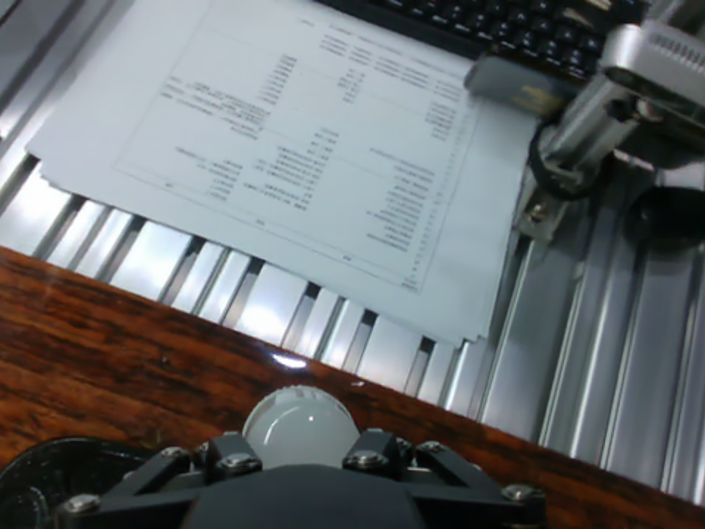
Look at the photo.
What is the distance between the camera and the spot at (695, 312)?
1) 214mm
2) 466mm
2
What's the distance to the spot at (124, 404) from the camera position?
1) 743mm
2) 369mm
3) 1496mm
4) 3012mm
2
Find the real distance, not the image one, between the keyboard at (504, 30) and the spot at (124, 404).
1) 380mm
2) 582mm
1
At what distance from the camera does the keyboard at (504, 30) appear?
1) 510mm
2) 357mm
1
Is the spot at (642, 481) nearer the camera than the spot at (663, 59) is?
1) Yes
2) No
2
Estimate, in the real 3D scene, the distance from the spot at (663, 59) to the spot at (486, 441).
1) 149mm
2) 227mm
2
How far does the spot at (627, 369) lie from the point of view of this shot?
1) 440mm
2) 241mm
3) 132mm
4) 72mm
1
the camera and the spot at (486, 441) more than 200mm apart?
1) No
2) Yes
2
